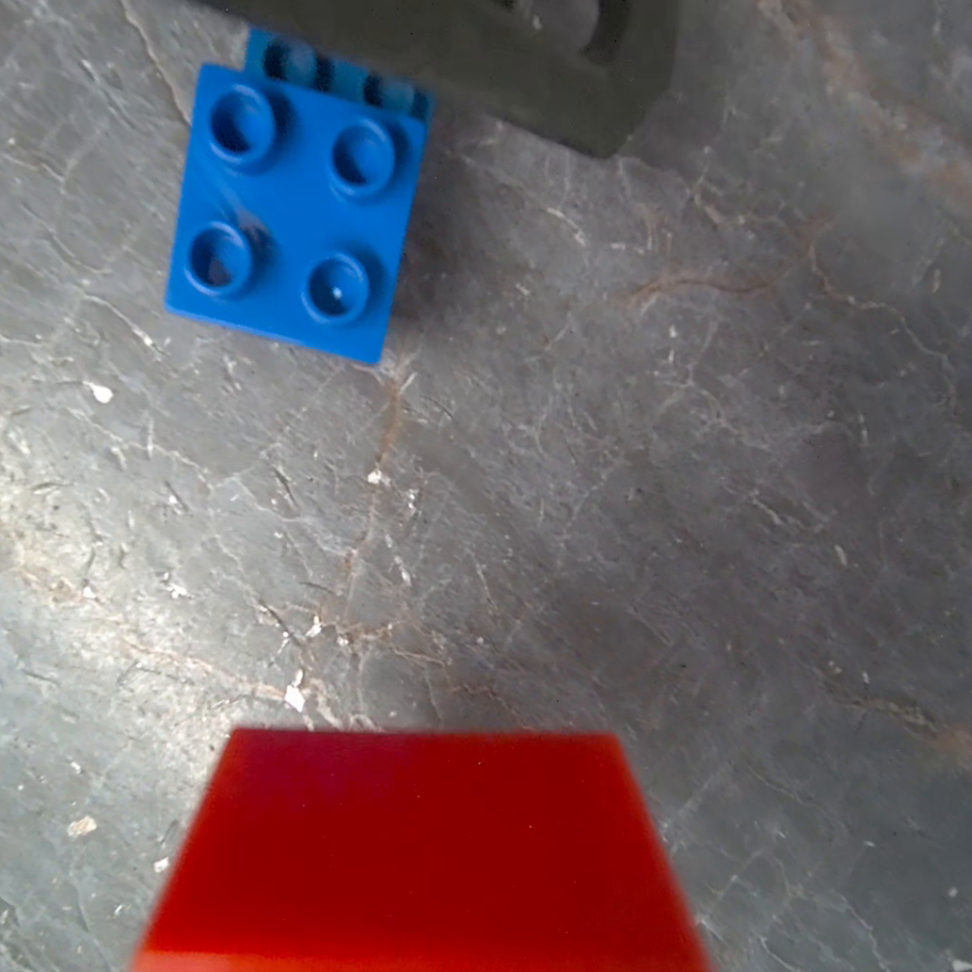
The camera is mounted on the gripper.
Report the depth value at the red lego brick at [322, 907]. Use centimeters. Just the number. 6.2
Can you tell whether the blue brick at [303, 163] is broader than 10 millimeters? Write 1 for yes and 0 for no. 1
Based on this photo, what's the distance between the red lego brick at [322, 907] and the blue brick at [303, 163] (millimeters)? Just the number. 84
